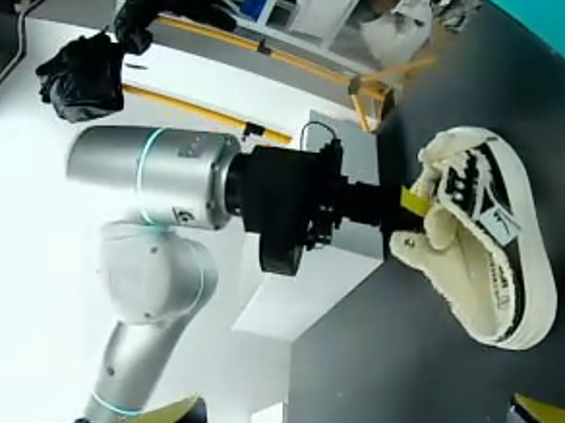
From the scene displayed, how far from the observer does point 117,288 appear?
1.263 ft

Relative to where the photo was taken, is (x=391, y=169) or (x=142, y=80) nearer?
(x=391, y=169)

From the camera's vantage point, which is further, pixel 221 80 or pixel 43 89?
pixel 221 80

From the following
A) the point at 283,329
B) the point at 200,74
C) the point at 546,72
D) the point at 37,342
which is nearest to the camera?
the point at 546,72

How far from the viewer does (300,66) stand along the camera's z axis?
2297 mm

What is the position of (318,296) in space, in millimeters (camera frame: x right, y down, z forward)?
(60, 146, 689)

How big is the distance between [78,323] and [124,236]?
1388 mm

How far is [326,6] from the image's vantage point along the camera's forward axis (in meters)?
2.181

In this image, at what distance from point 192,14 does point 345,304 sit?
1939 millimetres

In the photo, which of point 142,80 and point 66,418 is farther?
point 142,80

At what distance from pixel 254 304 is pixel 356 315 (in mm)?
203

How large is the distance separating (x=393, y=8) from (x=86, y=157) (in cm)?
230.7

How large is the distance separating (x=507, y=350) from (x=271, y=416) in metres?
1.144

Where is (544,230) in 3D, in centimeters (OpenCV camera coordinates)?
(23.0, 1.2, 30.7)

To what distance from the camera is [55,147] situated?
1904 millimetres

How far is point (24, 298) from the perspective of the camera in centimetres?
147.9

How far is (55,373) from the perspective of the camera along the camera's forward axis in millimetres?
1369

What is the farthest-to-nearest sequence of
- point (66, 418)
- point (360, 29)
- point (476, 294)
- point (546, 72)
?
point (360, 29) → point (66, 418) → point (546, 72) → point (476, 294)

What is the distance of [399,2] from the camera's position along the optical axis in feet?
7.007

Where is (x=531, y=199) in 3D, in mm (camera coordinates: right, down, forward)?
(232, -17, 334)

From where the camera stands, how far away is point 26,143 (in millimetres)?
1864

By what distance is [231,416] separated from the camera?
152.6cm

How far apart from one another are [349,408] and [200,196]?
0.389m
